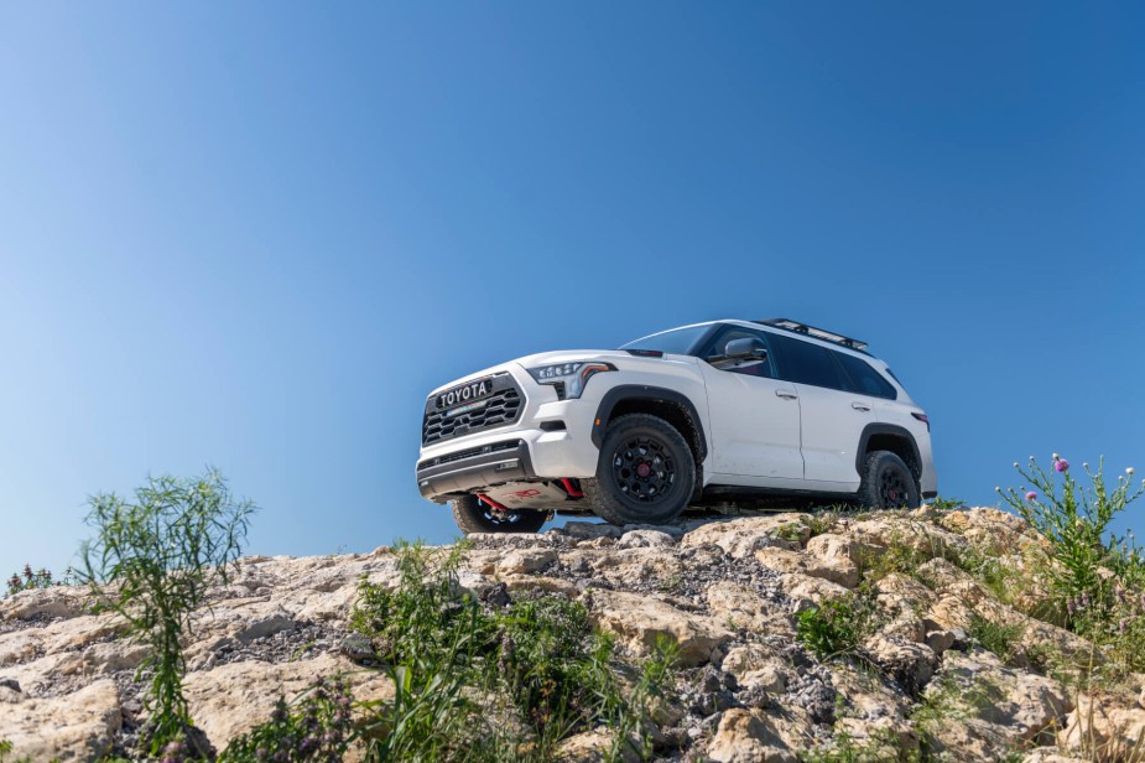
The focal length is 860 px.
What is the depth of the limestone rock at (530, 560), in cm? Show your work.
Endpoints: (497, 562), (557, 560)
Actual size: about 35.3 cm
Apparent size = sqrt((557 - 497)^2 + (562 - 560)^2) = 60 px
Depth = focal length * actual size / apparent size = 860 * 35.3 / 60 = 506.0 cm
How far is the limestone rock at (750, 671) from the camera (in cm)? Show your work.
Endpoints: (721, 668), (788, 668)
Actual size: about 30.7 cm
Apparent size = 788 - 721 = 67 px
Depth = focal length * actual size / apparent size = 860 * 30.7 / 67 = 394.1 cm
